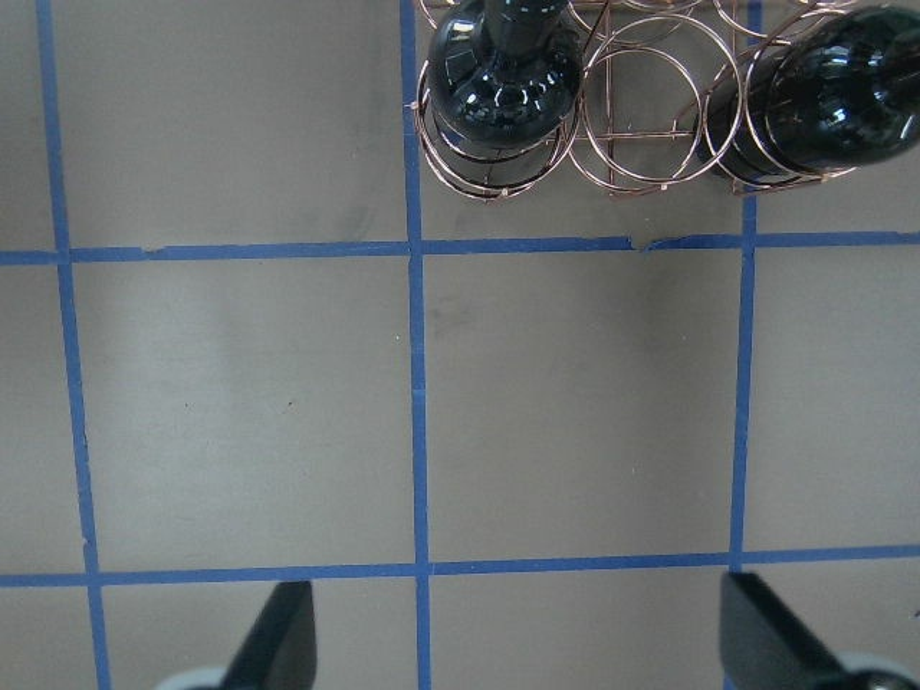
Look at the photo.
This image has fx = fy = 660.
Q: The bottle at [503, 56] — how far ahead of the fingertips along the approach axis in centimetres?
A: 11.8 cm
